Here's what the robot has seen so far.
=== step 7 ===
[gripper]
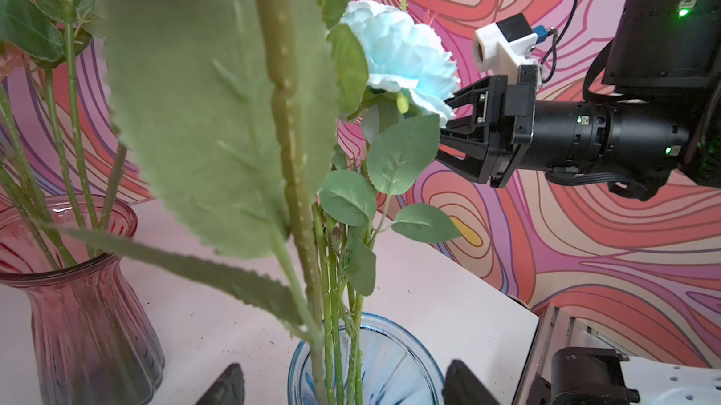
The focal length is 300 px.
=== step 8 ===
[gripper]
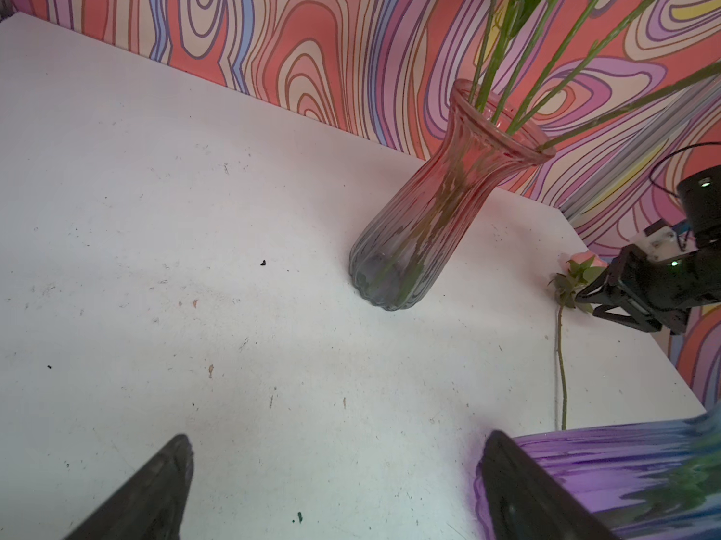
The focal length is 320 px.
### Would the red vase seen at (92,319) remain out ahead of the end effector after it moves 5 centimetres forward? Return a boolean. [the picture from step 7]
True

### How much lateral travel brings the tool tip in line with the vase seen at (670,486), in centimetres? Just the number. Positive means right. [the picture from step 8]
+19.6

